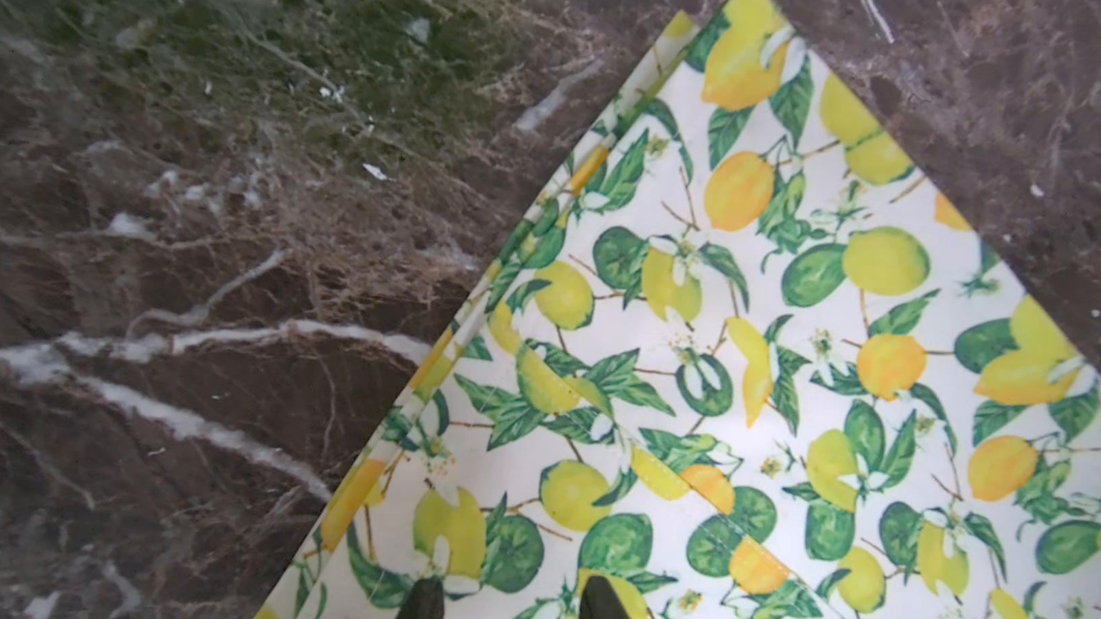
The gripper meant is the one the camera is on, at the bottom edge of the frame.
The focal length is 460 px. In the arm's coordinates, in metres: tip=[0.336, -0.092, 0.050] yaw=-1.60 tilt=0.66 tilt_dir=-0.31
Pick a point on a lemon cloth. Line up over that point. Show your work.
Lemon cloth: at (748, 396)
Where the gripper would land: (475, 559)
Gap right in the picture ≈ 0.089 m
Gap up in the picture ≈ 0.045 m
Picture right, in the arm's axes = (cos(yaw), sin(yaw)) = (cos(-1.60), sin(-1.60)) = (-0.029, -1.000)
Picture up, in the arm's axes = (-sin(yaw), cos(yaw)) = (1.000, -0.029)
Move = gap right · picture right + gap up · picture up = 0.089 · (-0.029, -1.000) + 0.045 · (1.000, -0.029) = (0.042, -0.090) m
New position = tip + move = (0.336, -0.092) + (0.042, -0.090) = (0.378, -0.182) m
Distance to move = √(0.042² + (-0.090)²) = 0.099 m
Lined up already (within 0.02 m)? 0.099 ≥ 0.02, so no
